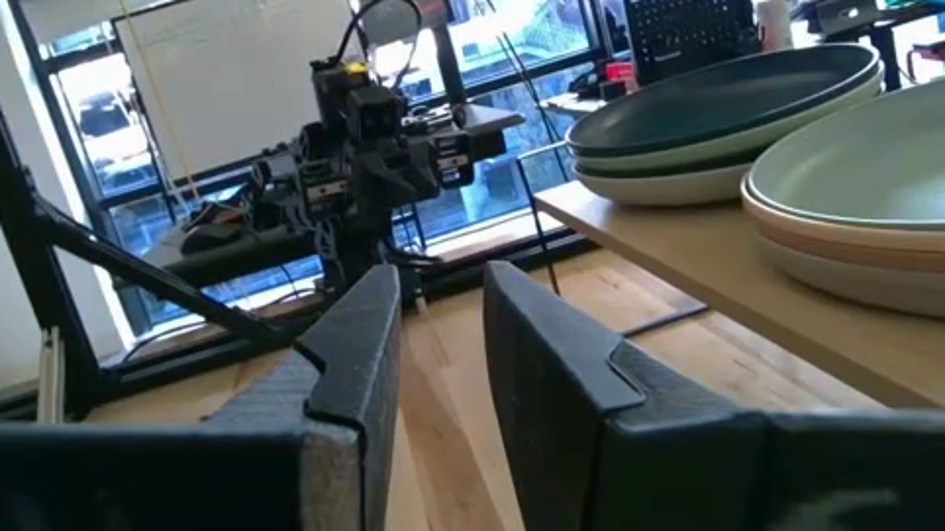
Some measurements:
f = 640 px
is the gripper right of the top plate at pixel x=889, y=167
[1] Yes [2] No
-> 2
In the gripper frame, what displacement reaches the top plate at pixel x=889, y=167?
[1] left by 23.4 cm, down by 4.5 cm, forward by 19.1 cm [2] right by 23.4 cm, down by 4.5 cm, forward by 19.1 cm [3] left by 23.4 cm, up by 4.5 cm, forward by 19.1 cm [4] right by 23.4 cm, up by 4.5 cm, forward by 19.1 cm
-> 2
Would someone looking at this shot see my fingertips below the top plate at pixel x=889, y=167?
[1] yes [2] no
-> 1
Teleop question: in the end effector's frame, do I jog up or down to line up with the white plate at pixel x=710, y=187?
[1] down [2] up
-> 1
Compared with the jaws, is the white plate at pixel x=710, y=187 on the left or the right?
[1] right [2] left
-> 1
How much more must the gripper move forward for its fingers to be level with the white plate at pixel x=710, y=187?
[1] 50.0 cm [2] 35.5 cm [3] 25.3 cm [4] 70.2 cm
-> 3
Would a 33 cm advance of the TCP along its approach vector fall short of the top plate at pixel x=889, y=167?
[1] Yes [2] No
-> 2
